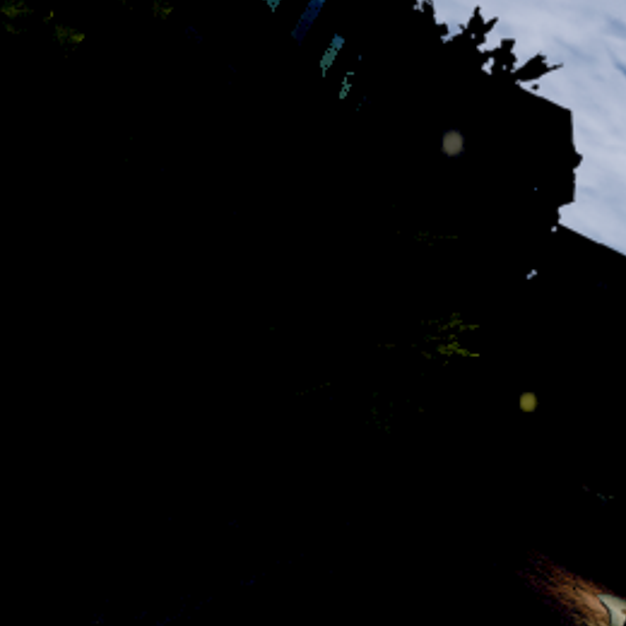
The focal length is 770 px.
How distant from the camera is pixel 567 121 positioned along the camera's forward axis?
27.4m

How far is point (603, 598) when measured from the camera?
26.6 m

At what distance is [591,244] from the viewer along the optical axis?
142 ft

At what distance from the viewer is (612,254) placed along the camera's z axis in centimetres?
4260

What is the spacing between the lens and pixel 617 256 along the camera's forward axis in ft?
139
